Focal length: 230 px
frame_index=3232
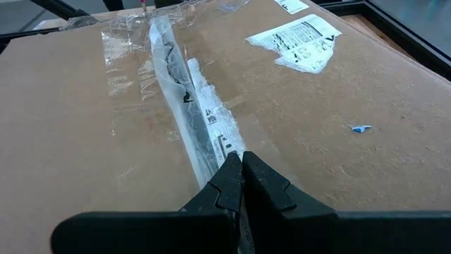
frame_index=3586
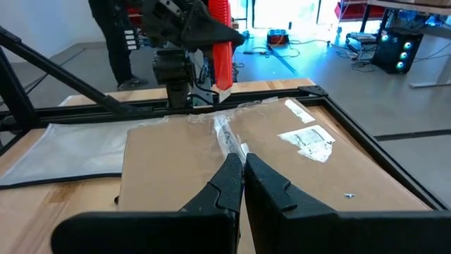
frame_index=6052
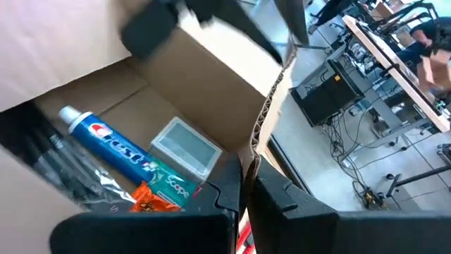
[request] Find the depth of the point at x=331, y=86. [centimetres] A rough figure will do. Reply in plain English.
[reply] 223 cm or so.
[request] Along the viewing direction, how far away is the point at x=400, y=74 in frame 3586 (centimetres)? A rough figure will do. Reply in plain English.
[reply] Depth: 272 cm.
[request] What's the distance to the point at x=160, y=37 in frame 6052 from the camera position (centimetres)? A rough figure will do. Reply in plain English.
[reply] Approximately 15 cm.
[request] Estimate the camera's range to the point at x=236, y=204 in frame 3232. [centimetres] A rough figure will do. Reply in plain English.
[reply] Estimated at 6 cm.
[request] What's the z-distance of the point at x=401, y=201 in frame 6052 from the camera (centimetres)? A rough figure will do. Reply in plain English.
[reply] About 231 cm from the camera.
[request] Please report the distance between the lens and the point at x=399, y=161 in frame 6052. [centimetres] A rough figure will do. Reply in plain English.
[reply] I'd estimate 296 cm.
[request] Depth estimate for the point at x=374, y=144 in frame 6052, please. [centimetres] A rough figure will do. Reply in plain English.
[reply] The depth is 248 cm.
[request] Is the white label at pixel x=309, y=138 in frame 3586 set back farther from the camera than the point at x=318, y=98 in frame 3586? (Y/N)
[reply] N
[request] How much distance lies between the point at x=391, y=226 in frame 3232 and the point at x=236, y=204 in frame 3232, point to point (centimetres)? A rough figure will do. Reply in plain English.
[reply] approx 4 cm
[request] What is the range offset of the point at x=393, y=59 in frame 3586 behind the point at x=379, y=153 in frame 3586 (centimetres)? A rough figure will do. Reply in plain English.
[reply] Around 234 cm, I think.
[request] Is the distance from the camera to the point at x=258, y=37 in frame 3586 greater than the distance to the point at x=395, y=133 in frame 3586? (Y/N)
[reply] Y
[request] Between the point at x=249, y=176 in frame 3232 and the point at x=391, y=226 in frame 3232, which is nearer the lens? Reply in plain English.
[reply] The point at x=391, y=226 in frame 3232.
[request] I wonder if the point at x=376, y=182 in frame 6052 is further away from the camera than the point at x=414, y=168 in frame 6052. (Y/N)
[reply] N
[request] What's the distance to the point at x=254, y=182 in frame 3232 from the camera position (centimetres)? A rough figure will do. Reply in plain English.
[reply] 8 cm or so.
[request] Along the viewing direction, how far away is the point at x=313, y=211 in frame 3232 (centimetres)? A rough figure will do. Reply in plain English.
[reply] 6 cm or so.
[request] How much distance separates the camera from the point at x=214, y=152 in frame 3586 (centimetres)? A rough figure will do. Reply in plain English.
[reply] 24 cm from the camera.
